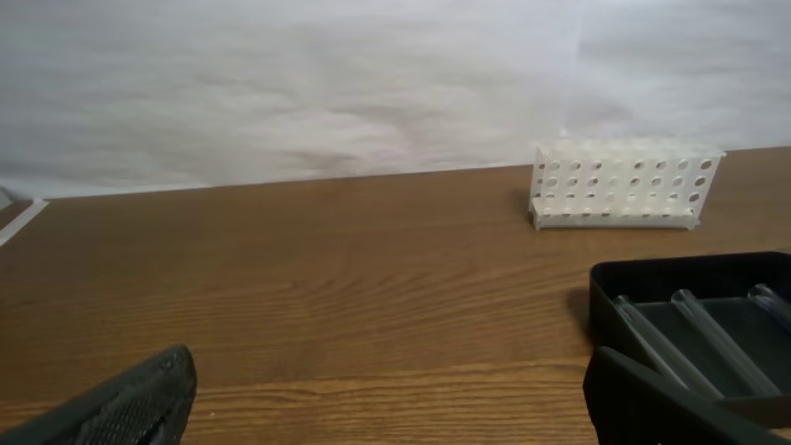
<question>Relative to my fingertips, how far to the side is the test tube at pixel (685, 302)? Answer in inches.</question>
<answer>9.6 to the right</answer>
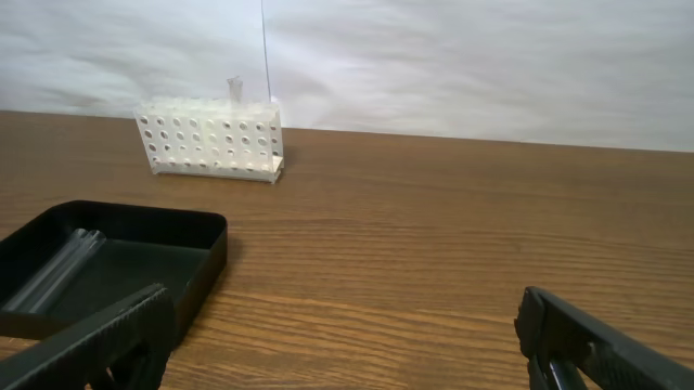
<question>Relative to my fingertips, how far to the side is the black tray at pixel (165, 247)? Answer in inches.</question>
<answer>7.4 to the left</answer>
